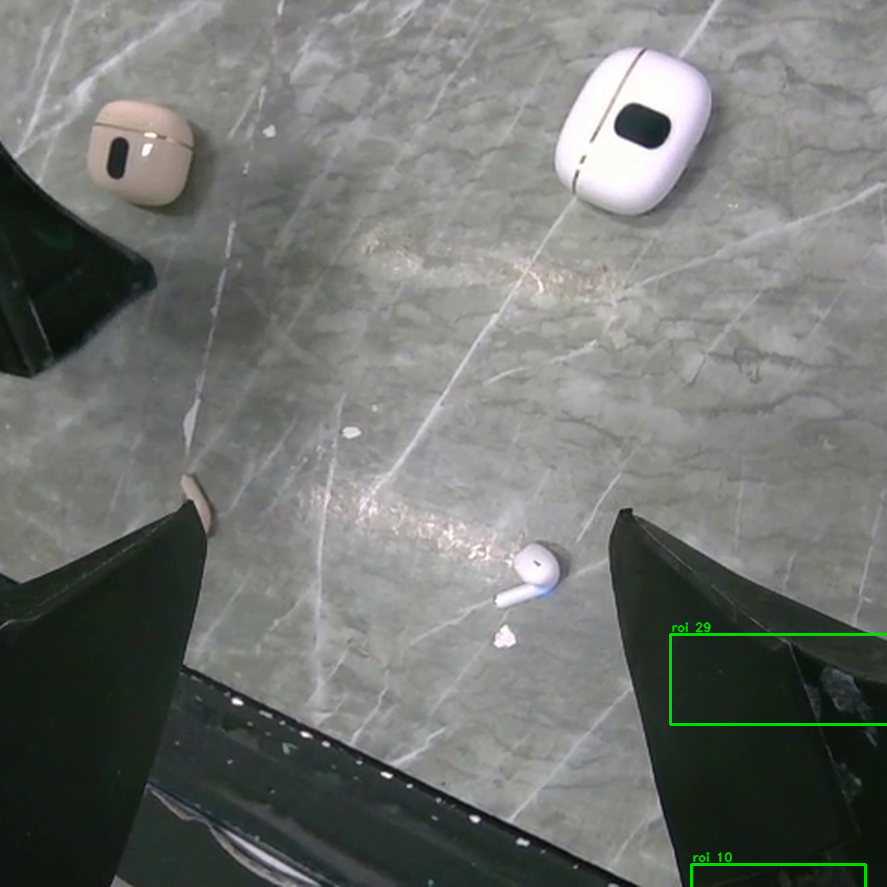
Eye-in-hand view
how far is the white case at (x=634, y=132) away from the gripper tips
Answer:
6.8 inches.
